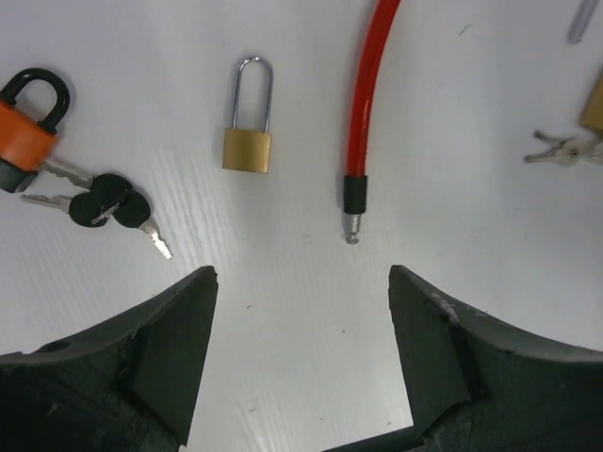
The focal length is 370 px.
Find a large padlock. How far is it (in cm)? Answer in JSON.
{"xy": [28, 140], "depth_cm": 21.3}
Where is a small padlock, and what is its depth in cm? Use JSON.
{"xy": [246, 146], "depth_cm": 23.5}
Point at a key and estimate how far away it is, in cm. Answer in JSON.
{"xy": [133, 214], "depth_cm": 23.8}
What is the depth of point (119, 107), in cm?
23.1
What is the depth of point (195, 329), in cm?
12.0
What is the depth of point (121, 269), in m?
0.255
